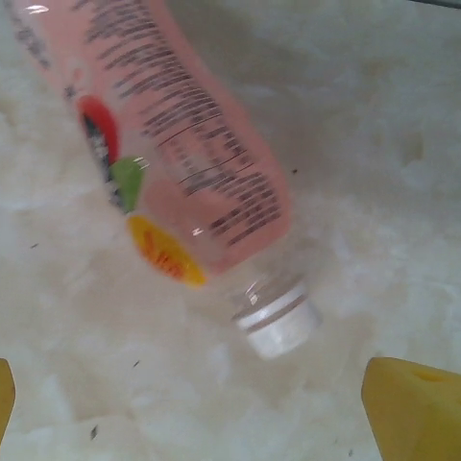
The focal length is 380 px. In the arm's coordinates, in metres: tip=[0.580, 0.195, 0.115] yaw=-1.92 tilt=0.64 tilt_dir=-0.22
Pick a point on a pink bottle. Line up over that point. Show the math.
Pink bottle: at (185, 163)
Spot straight below the gripper: (204, 340)
Gap right in the picture ≈ -0.003 m
Gap up in the picture ≈ 0.068 m
Picture right, in the arm's axes = (cos(yaw), sin(yaw)) = (cos(-1.92), sin(-1.92)) = (-0.342, -0.940)
Picture up, in the arm's axes = (-sin(yaw), cos(yaw)) = (0.940, -0.342)
Move = gap right · picture right + gap up · picture up = -0.003 · (-0.342, -0.940) + 0.068 · (0.940, -0.342) = (0.065, -0.020) m
Target = tip + move = (0.580, 0.195) + (0.065, -0.020) = (0.645, 0.175) m
Length of the move = √(0.065² + (-0.020)²) = 0.068 m
Lined up to begin with (within 0.02 m)? 0.068 ≥ 0.02, so no
